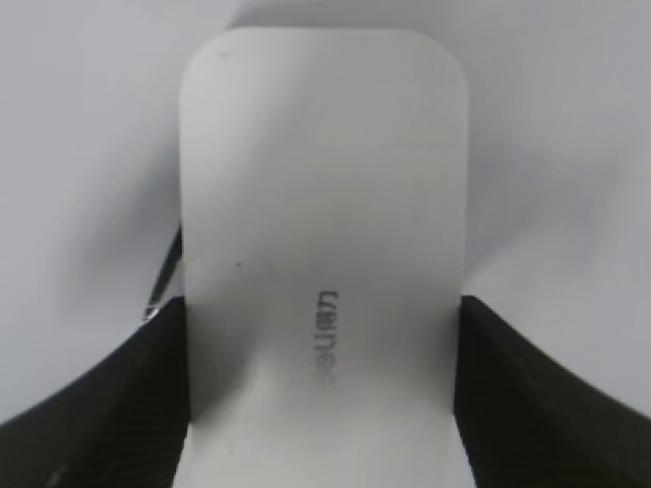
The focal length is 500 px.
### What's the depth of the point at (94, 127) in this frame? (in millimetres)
~145 mm

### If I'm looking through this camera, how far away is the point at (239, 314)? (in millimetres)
~105 mm

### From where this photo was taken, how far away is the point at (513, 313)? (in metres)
~0.167 m

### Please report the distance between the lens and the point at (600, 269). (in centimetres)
~16.7 cm

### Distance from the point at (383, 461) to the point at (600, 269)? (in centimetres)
~10.2 cm

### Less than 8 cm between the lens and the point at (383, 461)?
no

